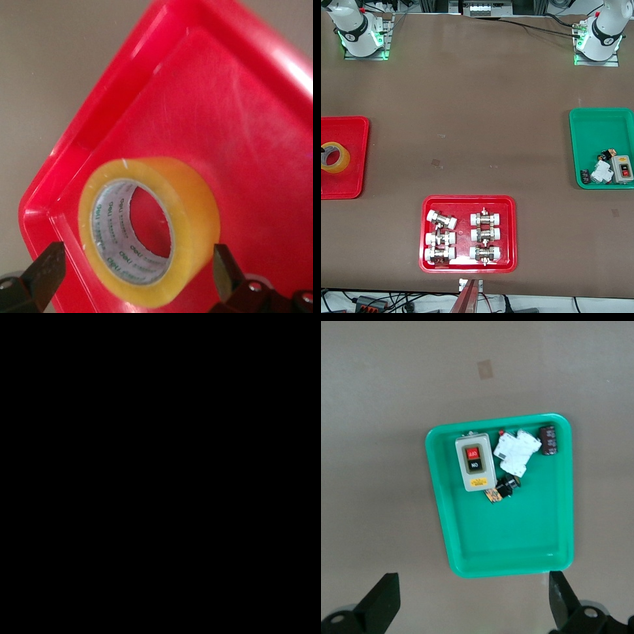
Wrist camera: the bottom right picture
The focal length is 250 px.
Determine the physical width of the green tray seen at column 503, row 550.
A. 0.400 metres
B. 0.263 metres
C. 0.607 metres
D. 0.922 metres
B. 0.263 metres
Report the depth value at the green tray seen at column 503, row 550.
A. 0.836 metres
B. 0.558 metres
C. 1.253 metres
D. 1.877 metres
B. 0.558 metres
